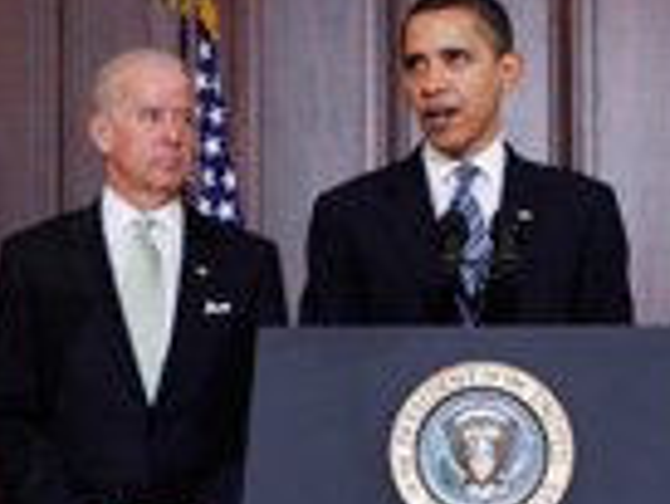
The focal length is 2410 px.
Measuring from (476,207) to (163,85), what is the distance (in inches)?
22.1

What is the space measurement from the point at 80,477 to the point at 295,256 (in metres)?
1.60

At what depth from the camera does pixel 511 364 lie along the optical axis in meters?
2.85

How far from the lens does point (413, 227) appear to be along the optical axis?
374cm

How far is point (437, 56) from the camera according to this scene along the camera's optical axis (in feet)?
11.9

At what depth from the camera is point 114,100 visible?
3.92m

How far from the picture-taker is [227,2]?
5.43 meters

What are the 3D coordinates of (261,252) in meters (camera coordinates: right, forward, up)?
(-0.12, 3.96, 0.00)

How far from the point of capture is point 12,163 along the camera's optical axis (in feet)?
17.7

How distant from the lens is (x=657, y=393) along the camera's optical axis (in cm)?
286

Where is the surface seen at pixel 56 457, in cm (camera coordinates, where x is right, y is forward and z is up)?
(-45, 383, -33)

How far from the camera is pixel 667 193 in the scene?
5348 millimetres

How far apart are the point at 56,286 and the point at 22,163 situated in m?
1.52

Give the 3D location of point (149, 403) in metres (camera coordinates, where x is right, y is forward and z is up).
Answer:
(-0.30, 3.86, -0.24)

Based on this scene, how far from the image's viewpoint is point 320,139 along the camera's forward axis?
17.6 ft
